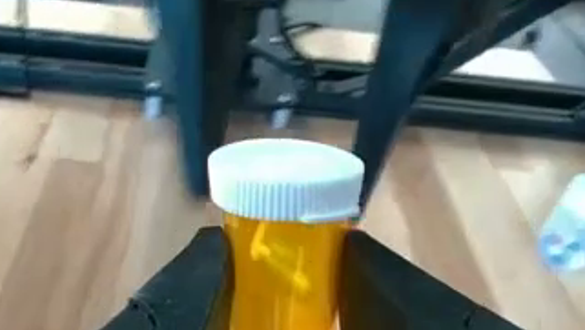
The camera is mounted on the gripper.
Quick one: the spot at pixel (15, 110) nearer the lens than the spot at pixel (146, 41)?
Yes

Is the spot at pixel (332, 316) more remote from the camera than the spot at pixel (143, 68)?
No

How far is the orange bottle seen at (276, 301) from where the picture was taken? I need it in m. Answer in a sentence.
The camera is separated from the orange bottle seen at (276, 301) by 0.097 m.

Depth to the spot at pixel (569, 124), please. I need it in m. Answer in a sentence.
Looking through the camera, the spot at pixel (569, 124) is about 0.550 m away.

